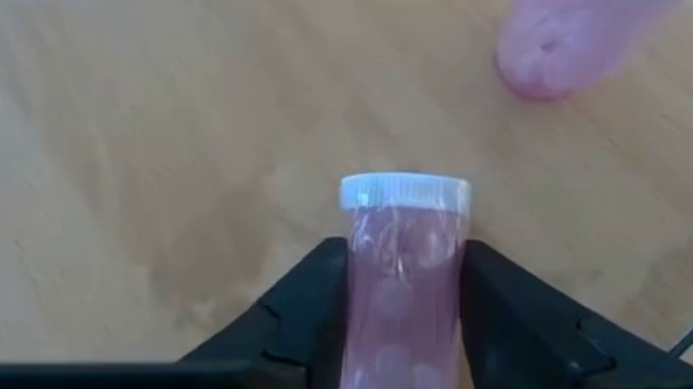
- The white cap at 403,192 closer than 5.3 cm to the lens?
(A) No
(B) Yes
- (A) No
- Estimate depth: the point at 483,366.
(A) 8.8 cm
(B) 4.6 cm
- (A) 8.8 cm
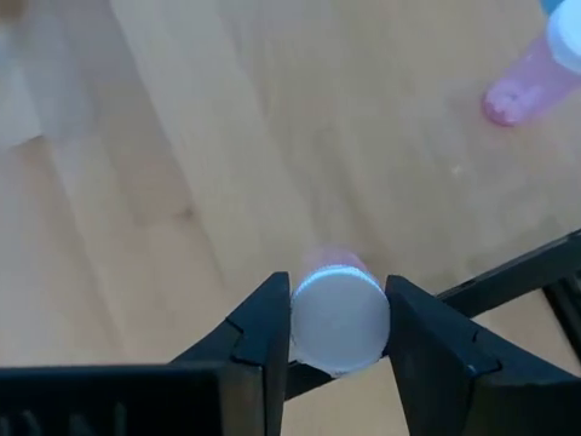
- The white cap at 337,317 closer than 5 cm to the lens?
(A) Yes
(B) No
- (B) No
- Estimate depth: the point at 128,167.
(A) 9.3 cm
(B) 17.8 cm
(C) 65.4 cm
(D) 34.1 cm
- (D) 34.1 cm
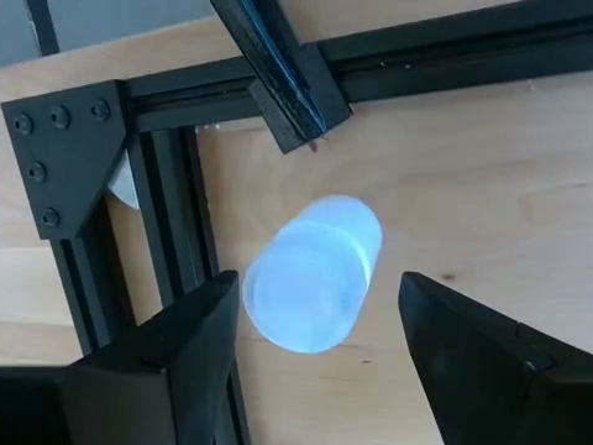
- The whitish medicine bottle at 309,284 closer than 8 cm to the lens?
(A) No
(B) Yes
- (A) No
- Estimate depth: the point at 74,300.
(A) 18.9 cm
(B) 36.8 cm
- (A) 18.9 cm
